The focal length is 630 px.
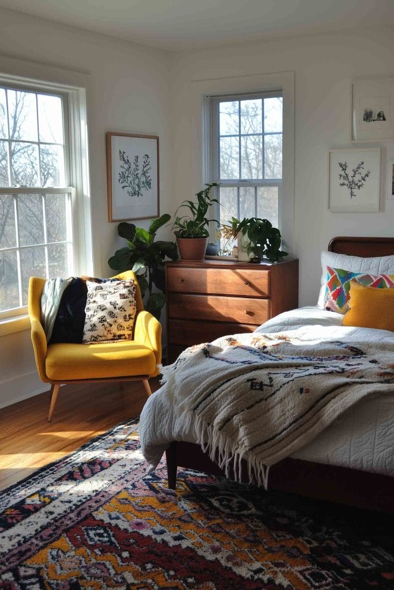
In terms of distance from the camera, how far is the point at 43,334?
3.88 meters

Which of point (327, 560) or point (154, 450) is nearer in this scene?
point (327, 560)

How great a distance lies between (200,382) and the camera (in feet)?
9.26

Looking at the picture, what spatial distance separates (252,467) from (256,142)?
10.6ft

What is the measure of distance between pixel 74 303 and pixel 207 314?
1.11m

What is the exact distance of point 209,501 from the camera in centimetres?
290

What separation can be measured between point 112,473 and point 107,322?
128 centimetres

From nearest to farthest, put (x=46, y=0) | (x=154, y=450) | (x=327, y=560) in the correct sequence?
(x=327, y=560), (x=154, y=450), (x=46, y=0)

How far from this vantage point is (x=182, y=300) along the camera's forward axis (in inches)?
196

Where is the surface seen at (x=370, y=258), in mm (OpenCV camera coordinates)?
(1238, -257, 4508)

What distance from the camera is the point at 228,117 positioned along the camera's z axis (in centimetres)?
530

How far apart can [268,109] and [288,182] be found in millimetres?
630

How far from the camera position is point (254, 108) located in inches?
203

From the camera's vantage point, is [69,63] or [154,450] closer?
[154,450]

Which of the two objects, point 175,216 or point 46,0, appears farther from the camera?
point 175,216

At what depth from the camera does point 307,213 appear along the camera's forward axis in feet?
16.4

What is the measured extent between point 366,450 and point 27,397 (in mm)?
2676

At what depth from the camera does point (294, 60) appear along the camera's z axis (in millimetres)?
4883

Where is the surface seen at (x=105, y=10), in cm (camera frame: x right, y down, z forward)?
(-59, -183, 407)

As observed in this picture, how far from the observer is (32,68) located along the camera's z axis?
4.12 m

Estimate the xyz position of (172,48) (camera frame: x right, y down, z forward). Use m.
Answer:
(-0.20, -2.03, 5.18)

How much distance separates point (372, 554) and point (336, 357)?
92 centimetres

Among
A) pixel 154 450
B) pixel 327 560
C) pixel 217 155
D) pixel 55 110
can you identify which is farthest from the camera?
pixel 217 155
